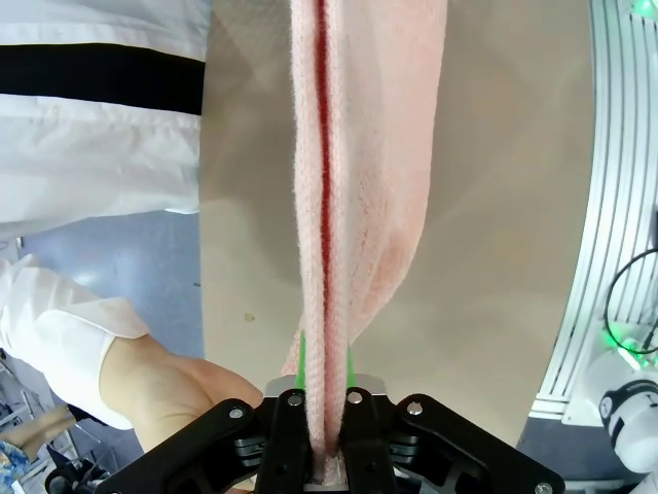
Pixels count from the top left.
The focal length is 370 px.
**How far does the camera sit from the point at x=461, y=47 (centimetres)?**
42.9 cm

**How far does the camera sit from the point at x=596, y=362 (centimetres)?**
56.3 cm

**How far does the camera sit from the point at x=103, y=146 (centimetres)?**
40.8 cm

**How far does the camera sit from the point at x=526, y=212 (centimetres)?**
45.2 cm

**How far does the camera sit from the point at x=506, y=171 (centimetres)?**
44.9 cm

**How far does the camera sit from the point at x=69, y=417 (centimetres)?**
210.6 cm

